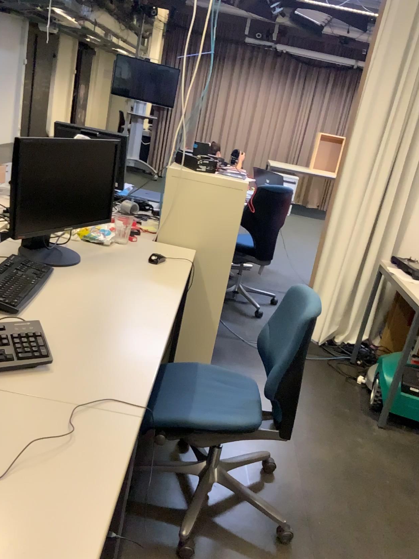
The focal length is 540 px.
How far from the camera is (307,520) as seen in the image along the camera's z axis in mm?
2108

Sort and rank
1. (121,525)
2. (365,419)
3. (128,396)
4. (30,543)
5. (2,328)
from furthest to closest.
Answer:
(365,419) → (121,525) → (2,328) → (128,396) → (30,543)

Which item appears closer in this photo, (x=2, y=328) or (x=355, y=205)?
(x=2, y=328)

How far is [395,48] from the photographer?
3203mm

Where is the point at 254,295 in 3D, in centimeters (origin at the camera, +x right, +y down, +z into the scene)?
(38, 14, 454)

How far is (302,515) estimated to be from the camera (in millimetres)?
2129

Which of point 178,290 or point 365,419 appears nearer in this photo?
point 178,290

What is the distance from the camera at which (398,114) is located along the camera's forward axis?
3320mm

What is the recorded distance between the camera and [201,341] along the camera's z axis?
119 inches

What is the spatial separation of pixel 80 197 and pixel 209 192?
73 centimetres

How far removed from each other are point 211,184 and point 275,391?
47.7 inches

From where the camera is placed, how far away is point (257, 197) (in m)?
3.68

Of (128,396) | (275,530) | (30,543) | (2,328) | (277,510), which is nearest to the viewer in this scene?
(30,543)

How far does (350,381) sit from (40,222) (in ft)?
7.21

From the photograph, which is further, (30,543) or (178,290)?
(178,290)

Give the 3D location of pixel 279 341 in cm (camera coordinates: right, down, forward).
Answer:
(26, 23, 195)

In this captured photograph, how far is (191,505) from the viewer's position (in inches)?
75.7

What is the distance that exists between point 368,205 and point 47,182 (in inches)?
86.6

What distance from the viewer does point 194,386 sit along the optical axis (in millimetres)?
2043

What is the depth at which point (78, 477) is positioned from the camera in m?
1.03

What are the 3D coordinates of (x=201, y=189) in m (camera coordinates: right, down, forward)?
(-0.04, -0.45, 2.72)

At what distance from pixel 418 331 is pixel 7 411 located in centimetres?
219

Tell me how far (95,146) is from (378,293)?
2.25 meters
